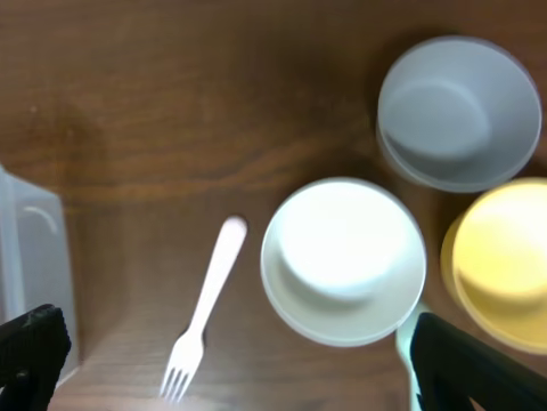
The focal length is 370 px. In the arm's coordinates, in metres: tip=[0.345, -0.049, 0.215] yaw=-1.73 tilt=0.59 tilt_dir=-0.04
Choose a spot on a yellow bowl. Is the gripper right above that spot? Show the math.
Yellow bowl: pixel (528, 263)
Going straight down, the gripper lands at: (255, 285)
Error right in the picture ≈ 0.224 m
Error up in the picture ≈ 0.021 m
Picture right, in the arm's axes = (cos(yaw), sin(yaw)) = (cos(-1.73), sin(-1.73)) = (-0.159, -0.987)
Picture up, in the arm's axes = (-sin(yaw), cos(yaw)) = (0.987, -0.159)
Move = error right × picture right + error up × picture up = 0.224 × (-0.159, -0.987) + 0.021 × (0.987, -0.159) = (-0.015, -0.224) m
New position = tip + move = (0.345, -0.049) + (-0.015, -0.224) = (0.330, -0.273) m
Distance to move = √((-0.015)² + (-0.224)²) = 0.225 m
Lined up (within 0.02 m)? 0.225 ≥ 0.02, so no
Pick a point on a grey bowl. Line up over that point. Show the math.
Grey bowl: pixel (459, 110)
Going straight down, the gripper lands at: (255, 285)
Error right in the picture ≈ 0.179 m
Error up in the picture ≈ 0.151 m
Picture right, in the arm's axes = (cos(yaw), sin(yaw)) = (cos(-1.73), sin(-1.73)) = (-0.159, -0.987)
Picture up, in the arm's axes = (-sin(yaw), cos(yaw)) = (0.987, -0.159)
Move = error right × picture right + error up × picture up = 0.179 × (-0.159, -0.987) + 0.151 × (0.987, -0.159) = (0.121, -0.201) m
New position = tip + move = (0.345, -0.049) + (0.121, -0.201) = (0.466, -0.250) m
Distance to move = √(0.121² + (-0.201)²) = 0.235 m
Already lined up (within 0.02 m)? 0.235 ≥ 0.02, so no
